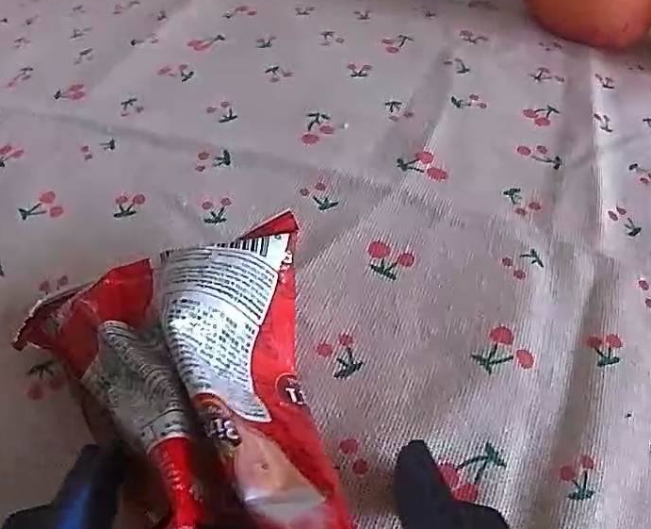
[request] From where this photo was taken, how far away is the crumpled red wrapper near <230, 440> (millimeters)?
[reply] Approx. 98 mm
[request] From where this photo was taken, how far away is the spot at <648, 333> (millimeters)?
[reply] Approx. 150 mm
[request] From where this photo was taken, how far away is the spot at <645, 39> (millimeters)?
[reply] Approx. 279 mm
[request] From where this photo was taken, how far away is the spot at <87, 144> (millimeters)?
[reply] Approx. 202 mm
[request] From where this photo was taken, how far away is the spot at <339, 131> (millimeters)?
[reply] Approx. 206 mm
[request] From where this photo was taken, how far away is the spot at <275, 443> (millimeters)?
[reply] Approx. 103 mm
